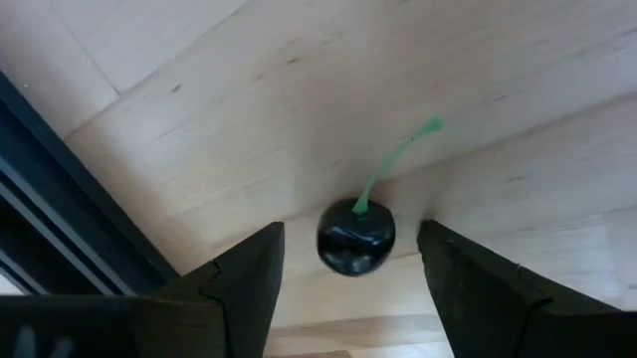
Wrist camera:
The straight-line distance between the gripper tips and the dark cherry at [354, 237] is 0.9 inches.
